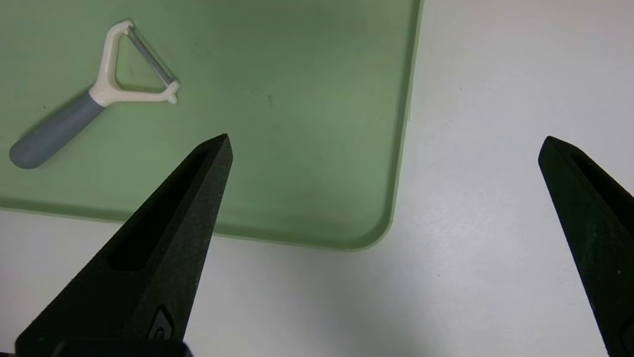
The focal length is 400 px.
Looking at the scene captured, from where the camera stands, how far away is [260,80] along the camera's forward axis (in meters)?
0.320

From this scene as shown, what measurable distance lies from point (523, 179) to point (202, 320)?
30.2cm

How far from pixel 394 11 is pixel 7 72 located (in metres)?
0.311

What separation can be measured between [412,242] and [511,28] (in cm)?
18.8

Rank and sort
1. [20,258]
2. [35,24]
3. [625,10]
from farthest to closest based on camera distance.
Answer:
[20,258], [35,24], [625,10]

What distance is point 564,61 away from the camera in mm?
297

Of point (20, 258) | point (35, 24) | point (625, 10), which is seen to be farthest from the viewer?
point (20, 258)

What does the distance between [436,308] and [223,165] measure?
0.942 ft

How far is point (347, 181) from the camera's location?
33.0 centimetres

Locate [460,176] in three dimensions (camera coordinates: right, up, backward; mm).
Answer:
(118, 2, -322)

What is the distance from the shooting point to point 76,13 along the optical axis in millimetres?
323

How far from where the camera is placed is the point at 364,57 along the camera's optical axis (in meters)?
0.310

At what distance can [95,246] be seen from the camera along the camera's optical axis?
362mm

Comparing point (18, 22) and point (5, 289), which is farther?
point (5, 289)

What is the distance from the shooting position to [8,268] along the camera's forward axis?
14.70 inches

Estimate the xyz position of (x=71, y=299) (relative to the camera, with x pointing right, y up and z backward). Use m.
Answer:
(-0.041, -0.020, -0.071)

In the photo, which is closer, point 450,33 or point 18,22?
point 450,33

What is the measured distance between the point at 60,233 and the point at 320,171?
0.231m

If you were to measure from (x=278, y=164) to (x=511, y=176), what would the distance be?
0.192 m

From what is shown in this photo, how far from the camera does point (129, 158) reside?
342mm

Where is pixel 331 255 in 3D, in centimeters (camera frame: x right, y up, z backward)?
(1.3, -6.6, -34.5)

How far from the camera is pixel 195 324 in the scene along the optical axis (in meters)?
0.369

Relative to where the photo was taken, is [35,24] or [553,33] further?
[35,24]
